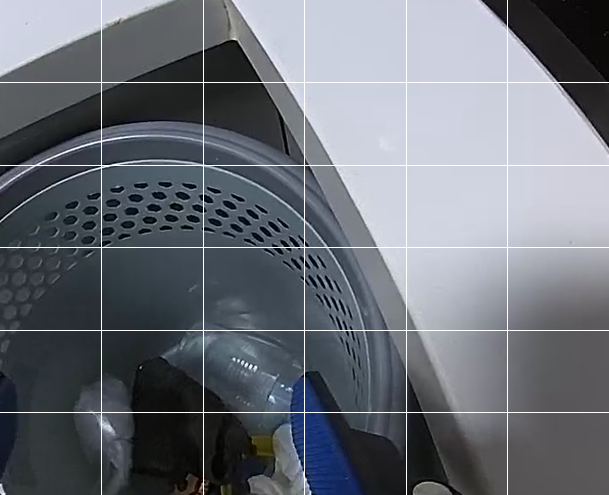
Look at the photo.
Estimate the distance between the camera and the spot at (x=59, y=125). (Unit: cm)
26.0 centimetres
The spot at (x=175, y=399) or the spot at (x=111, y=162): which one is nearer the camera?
the spot at (x=111, y=162)
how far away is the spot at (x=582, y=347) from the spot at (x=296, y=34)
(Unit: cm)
14.8 centimetres
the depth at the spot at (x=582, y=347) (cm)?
14.2 centimetres
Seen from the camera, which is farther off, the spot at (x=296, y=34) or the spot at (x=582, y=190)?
the spot at (x=296, y=34)
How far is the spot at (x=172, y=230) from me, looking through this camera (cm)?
33.5 centimetres
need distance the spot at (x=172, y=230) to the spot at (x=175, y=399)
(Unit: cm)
14.9 centimetres
